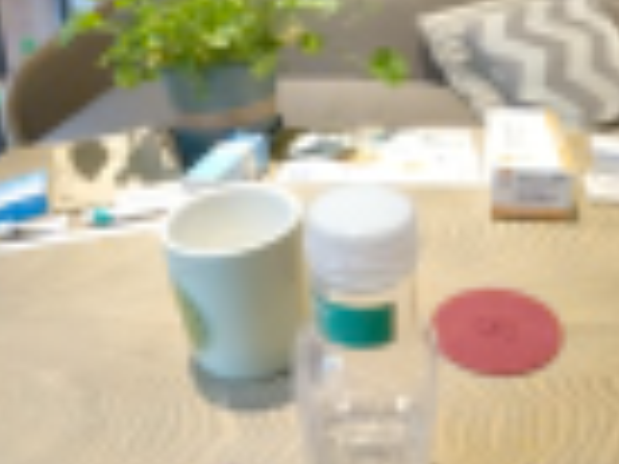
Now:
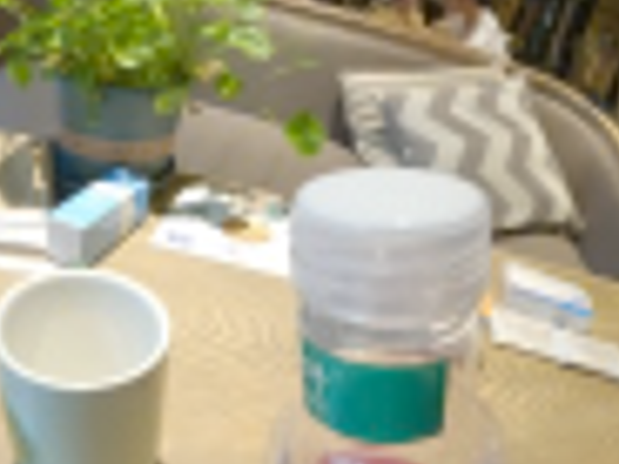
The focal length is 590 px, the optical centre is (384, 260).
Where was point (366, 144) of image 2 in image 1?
[458, 77]
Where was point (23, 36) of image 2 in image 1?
[122, 47]
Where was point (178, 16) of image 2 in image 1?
out of view
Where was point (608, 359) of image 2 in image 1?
out of view
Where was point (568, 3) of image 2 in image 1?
out of view
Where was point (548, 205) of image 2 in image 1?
out of view
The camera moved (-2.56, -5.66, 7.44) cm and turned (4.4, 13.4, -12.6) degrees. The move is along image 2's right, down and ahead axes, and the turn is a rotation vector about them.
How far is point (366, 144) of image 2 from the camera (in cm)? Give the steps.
Same point in image 1: (458, 77)
Lens distortion: too large to triangulate
Depth ≈ 137.6 cm
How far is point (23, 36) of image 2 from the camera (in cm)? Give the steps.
Same point in image 1: (122, 47)
Lens distortion: too large to triangulate
Depth ≈ 43.3 cm
